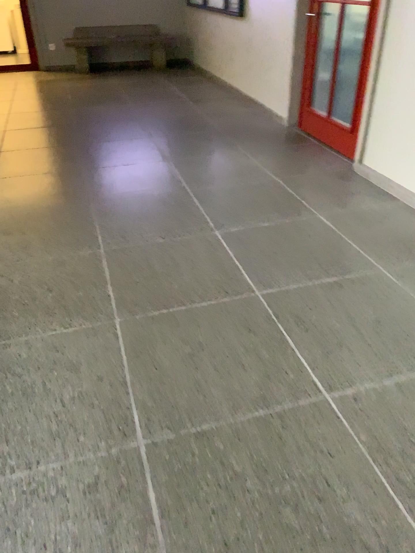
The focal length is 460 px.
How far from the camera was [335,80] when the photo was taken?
377 cm

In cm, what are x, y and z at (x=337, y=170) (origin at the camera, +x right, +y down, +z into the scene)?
(102, -78, 360)

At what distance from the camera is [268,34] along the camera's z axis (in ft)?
16.0

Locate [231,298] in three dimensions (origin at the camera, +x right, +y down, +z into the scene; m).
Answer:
(0.12, 0.13, 2.21)

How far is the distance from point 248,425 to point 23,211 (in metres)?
2.22

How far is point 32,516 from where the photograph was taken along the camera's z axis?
1329mm

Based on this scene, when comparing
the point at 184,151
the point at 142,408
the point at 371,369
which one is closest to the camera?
the point at 142,408

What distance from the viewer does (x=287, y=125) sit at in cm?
459

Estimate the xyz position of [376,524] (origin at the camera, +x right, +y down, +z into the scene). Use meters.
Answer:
(0.47, 0.71, 1.29)

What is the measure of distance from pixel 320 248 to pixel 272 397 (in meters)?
1.15

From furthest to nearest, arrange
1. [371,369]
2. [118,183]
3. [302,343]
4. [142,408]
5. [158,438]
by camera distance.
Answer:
1. [118,183]
2. [302,343]
3. [371,369]
4. [142,408]
5. [158,438]

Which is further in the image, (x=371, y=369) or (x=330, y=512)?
(x=371, y=369)

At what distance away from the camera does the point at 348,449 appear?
150cm

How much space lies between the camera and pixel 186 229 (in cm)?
282

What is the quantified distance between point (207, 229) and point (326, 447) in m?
1.60

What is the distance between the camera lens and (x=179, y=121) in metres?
4.92

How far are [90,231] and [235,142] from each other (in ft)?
6.48

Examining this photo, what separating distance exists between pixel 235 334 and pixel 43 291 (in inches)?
39.0

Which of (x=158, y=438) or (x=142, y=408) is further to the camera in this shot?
(x=142, y=408)

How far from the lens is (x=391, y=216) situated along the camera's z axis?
2938mm

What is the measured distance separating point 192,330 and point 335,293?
0.73 metres

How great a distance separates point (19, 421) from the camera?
1.62 meters

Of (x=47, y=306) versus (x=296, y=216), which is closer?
(x=47, y=306)
